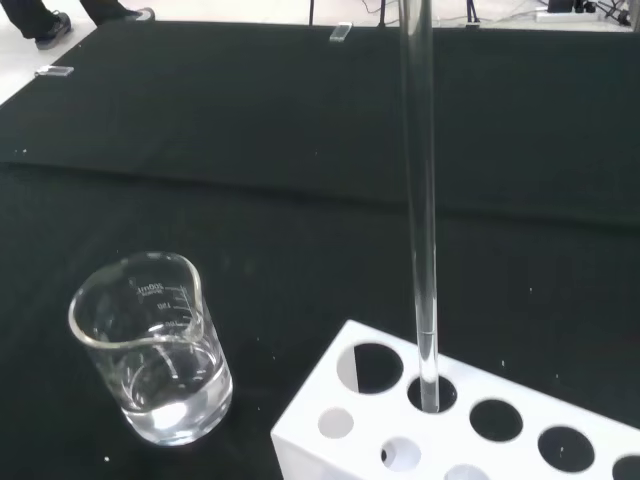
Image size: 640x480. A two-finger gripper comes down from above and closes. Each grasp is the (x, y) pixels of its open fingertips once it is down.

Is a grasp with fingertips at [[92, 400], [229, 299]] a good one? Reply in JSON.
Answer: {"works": true}

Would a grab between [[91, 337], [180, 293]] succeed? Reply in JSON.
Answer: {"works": false, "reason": "too_narrow"}

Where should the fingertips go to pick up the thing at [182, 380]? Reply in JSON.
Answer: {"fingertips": [[67, 368], [226, 297]]}

